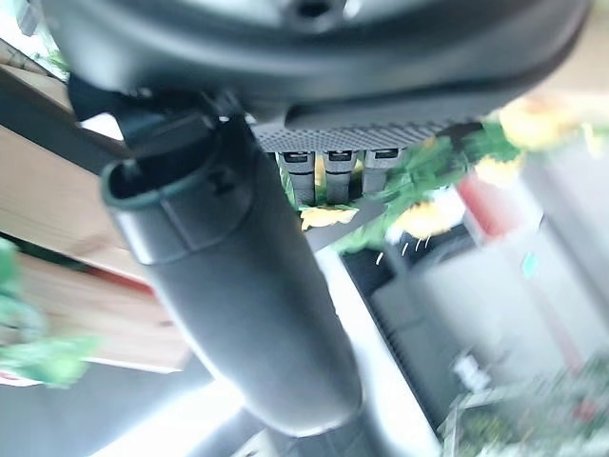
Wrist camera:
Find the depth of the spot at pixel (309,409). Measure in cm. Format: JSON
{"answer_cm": 7.5}
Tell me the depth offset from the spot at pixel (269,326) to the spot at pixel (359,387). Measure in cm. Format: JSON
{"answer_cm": 2.2}
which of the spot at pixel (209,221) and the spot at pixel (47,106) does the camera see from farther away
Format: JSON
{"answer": "spot at pixel (47,106)"}
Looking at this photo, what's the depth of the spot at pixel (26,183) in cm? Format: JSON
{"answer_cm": 14.1}
